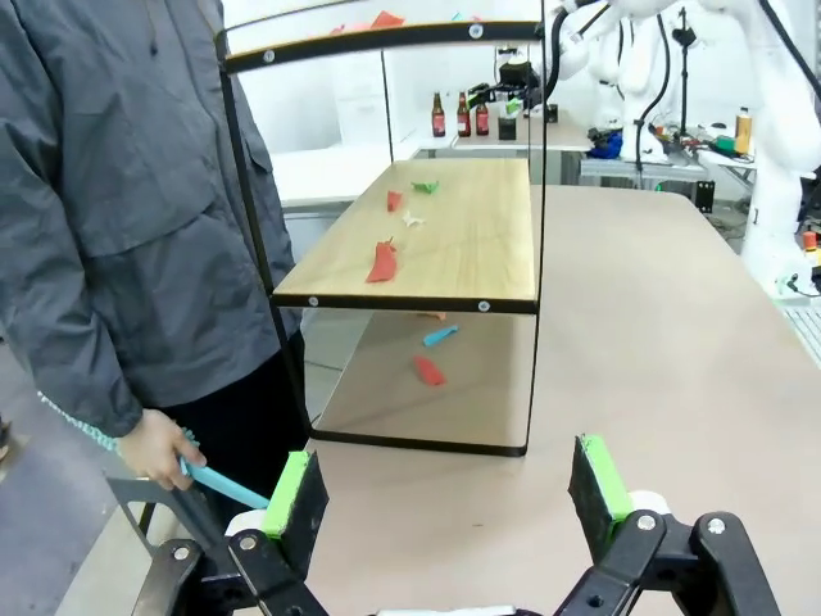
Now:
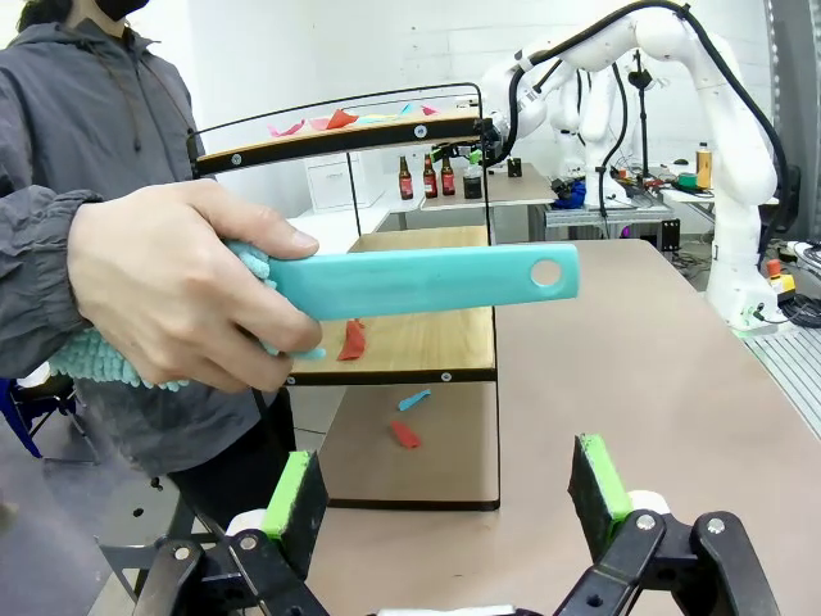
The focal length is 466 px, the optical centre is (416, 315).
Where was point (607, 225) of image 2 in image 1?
[642, 179]
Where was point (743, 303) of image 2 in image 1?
[778, 271]
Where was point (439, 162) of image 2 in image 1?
[474, 105]
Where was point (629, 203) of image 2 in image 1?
[665, 159]
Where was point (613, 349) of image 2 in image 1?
[650, 300]
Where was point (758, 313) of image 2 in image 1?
[792, 284]
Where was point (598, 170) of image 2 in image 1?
[636, 122]
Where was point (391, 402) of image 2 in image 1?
[417, 335]
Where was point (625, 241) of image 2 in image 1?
[664, 194]
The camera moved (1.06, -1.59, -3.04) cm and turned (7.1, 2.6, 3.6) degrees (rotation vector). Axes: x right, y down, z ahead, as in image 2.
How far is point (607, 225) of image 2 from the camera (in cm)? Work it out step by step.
Match in image 1: (642, 179)
Lens distortion: too large to triangulate
Estimated depth ≈ 192.3 cm
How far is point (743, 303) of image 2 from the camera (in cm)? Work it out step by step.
Match in image 1: (778, 271)
Lens distortion: too large to triangulate
Estimated depth ≈ 84.5 cm
